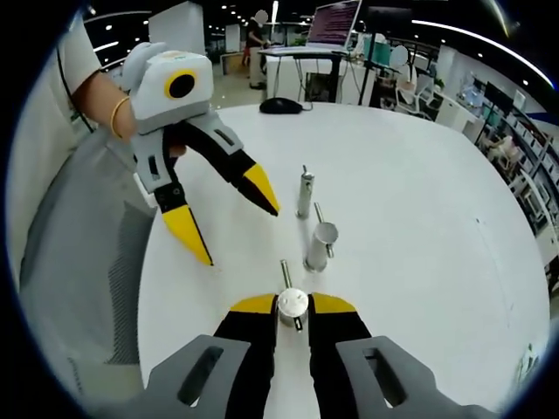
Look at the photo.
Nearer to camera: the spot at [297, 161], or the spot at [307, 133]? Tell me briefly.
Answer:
The closer one is the spot at [297, 161].
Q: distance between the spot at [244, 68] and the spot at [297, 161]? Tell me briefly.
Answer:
About 500.4 centimeters, straight-line.
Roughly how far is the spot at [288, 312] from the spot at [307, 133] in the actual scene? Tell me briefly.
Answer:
Straight line: 34.6 centimeters.
